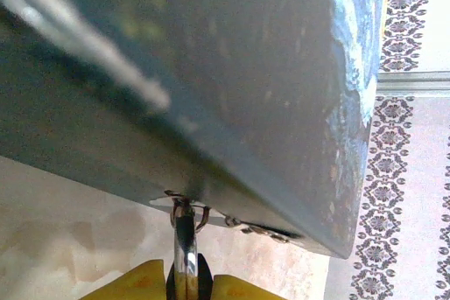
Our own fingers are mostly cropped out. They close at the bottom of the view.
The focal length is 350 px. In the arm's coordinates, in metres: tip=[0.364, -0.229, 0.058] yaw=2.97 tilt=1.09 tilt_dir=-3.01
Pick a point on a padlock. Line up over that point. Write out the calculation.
Padlock: pixel (186, 253)
Where the gripper would land: (78, 255)
Offset right in the image ≈ -0.007 m (as if seen from straight overhead; perspective puts the point's pixel right of the landing spot)
Offset up in the image ≈ 0.014 m
Image right, in the arm's axes = (cos(yaw), sin(yaw)) = (cos(2.97), sin(2.97)) = (-0.985, 0.171)
Image up, in the arm's axes = (-sin(yaw), cos(yaw)) = (-0.171, -0.985)
Move = offset right × image right + offset up × image up = -0.007 × (-0.985, 0.171) + 0.014 × (-0.171, -0.985) = (0.005, -0.015) m
Target = tip + move = (0.364, -0.229) + (0.005, -0.015) = (0.369, -0.244) m
Distance to move = √(0.005² + (-0.015)²) = 0.016 m
Lined up to begin with (within 0.02 m)? 0.016 < 0.02, so yes
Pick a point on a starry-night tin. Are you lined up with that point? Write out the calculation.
Starry-night tin: pixel (264, 82)
Where the gripper would land: (78, 255)
Offset right in the image ≈ -0.014 m (as if seen from straight overhead; perspective puts the point's pixel right of the landing spot)
Offset up in the image ≈ 0.053 m
Image right, in the arm's axes = (cos(yaw), sin(yaw)) = (cos(2.97), sin(2.97)) = (-0.985, 0.171)
Image up, in the arm's axes = (-sin(yaw), cos(yaw)) = (-0.171, -0.985)
Move = offset right × image right + offset up × image up = -0.014 × (-0.985, 0.171) + 0.053 × (-0.171, -0.985) = (0.005, -0.055) m
Target = tip + move = (0.364, -0.229) + (0.005, -0.055) = (0.369, -0.284) m
Distance to move = √(0.005² + (-0.055)²) = 0.055 m
Lined up (within 0.02 m)? 0.055 ≥ 0.02, so no
